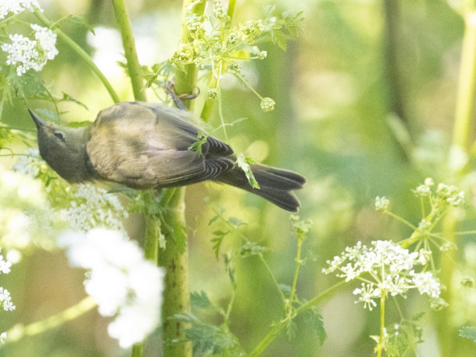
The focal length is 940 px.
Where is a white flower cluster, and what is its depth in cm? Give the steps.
Position in the image: (117, 281)
Edges: (86, 233), (150, 332)
Size in the image = √((150 − 86)² + (332 − 233)²) = 118 px
Actual size ≈ 4.4 cm
Depth = focal length × actual size ÷ size in the image = 940 × 4.4 ÷ 118 = 35.1 cm
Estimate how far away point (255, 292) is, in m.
0.566
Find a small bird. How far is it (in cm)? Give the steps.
Position in the image: (153, 154)
Edges: (39, 132), (304, 180)
Size in the image = √((304 − 39)² + (180 − 132)²) = 269 px
Actual size ≈ 12.1 cm
Depth = focal length × actual size ÷ size in the image = 940 × 12.1 ÷ 269 = 42.3 cm
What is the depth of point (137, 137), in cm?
43.7
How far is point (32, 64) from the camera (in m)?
0.316
